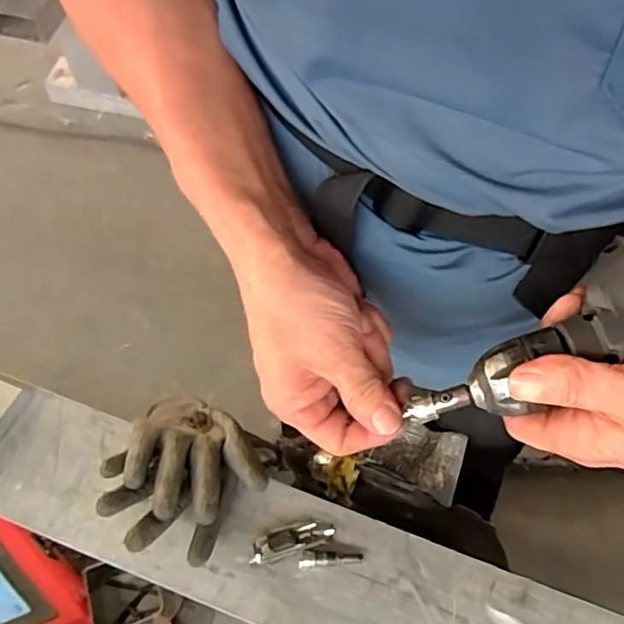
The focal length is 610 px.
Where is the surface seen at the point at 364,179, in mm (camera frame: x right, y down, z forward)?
(29, -67, 321)

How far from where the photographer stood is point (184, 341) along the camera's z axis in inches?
55.21

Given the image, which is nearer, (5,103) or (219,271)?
(219,271)

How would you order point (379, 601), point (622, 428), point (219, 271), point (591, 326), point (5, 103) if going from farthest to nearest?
1. point (5, 103)
2. point (219, 271)
3. point (379, 601)
4. point (591, 326)
5. point (622, 428)

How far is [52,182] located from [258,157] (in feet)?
4.625

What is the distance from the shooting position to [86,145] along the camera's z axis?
170.8cm

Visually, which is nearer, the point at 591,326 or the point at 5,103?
the point at 591,326

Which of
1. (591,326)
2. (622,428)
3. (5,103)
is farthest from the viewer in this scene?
(5,103)

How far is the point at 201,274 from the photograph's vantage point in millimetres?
1495

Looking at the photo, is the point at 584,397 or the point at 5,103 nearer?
the point at 584,397

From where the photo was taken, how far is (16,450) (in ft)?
1.928

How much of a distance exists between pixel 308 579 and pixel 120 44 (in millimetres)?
420

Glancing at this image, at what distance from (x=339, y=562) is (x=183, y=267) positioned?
3.597 feet

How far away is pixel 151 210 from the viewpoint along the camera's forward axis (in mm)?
1586

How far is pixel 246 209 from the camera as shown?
1.075ft

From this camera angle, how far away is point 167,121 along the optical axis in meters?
0.347

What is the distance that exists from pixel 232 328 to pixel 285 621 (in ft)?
3.068

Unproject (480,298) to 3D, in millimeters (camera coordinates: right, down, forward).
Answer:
(100, -6, 351)

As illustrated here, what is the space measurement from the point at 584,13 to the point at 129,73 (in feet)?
0.796

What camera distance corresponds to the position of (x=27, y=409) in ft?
1.979

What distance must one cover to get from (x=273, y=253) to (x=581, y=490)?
120.5 centimetres

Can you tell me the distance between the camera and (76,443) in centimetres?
59.0

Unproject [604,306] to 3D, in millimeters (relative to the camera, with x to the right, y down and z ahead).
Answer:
(143, -2, 285)
